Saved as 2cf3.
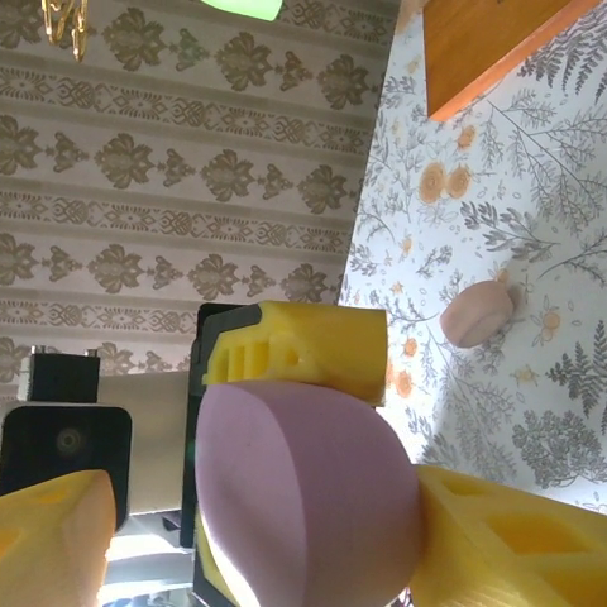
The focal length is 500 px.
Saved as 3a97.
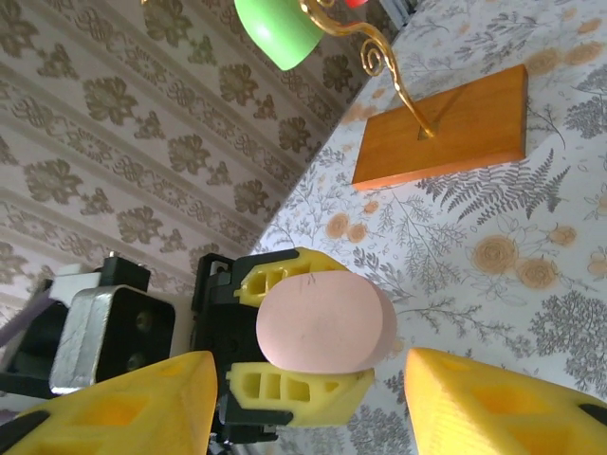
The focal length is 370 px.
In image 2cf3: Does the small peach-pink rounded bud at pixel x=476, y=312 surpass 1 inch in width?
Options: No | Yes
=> Yes
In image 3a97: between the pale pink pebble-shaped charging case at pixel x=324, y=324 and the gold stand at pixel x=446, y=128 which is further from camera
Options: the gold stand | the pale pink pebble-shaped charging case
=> the gold stand
